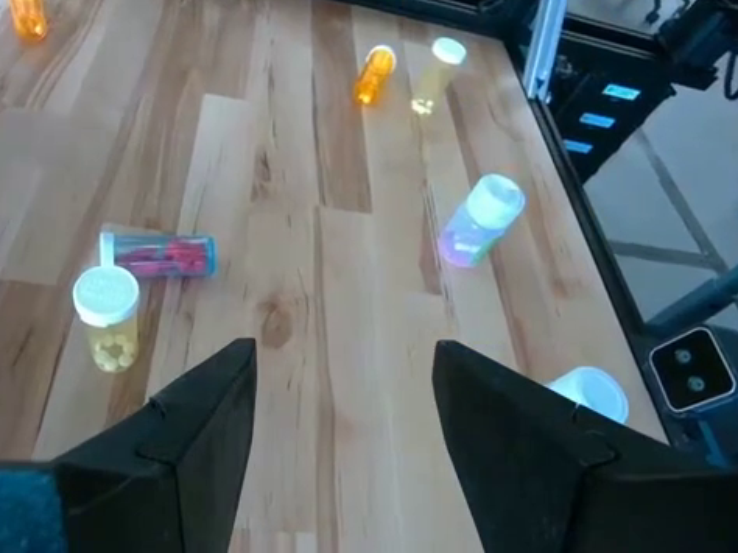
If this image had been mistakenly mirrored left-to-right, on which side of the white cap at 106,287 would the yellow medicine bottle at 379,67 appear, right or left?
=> left
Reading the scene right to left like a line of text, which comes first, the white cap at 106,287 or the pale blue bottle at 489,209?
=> the pale blue bottle
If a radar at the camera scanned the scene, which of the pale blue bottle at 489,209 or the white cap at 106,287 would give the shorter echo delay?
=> the white cap
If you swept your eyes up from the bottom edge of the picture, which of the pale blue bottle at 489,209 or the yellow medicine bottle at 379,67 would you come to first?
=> the pale blue bottle
